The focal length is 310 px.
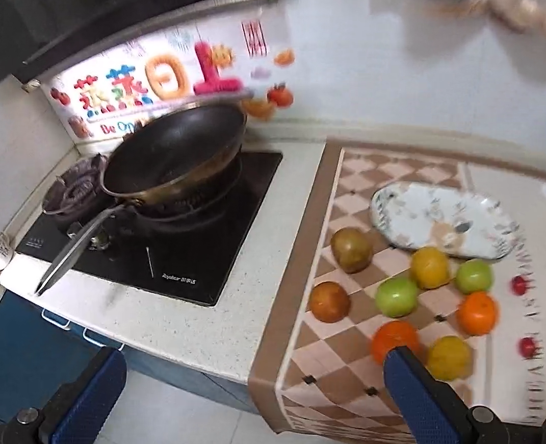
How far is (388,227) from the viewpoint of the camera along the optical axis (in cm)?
50.4

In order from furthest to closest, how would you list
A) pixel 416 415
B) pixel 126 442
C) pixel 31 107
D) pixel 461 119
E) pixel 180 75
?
pixel 126 442
pixel 31 107
pixel 180 75
pixel 461 119
pixel 416 415

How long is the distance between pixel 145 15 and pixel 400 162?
616 millimetres

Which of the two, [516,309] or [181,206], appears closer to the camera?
[516,309]

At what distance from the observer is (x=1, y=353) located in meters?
0.598

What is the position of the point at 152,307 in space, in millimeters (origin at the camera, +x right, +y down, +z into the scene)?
(-204, 143, 488)

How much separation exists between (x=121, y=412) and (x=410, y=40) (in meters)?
1.612

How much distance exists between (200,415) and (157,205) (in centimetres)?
93.4

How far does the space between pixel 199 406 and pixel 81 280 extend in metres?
0.791

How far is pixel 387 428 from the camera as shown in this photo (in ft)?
1.206

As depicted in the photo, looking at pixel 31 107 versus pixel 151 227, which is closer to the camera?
pixel 151 227

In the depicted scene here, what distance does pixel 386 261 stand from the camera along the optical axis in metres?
0.475

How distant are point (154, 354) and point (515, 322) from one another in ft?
1.870

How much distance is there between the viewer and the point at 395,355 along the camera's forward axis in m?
0.101

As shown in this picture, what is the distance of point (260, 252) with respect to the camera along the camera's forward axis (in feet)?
1.739

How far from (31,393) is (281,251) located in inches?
37.92

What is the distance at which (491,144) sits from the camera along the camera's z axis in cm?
57.9

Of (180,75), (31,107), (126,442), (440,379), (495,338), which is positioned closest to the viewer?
(440,379)

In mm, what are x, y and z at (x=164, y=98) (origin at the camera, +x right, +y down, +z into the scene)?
(-287, -341, 767)

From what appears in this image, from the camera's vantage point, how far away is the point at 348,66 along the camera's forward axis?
586 millimetres

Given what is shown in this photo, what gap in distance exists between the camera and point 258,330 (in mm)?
431

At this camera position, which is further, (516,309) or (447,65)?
(447,65)

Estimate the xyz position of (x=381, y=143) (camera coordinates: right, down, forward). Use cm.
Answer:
(25.3, -18.8, 68.8)
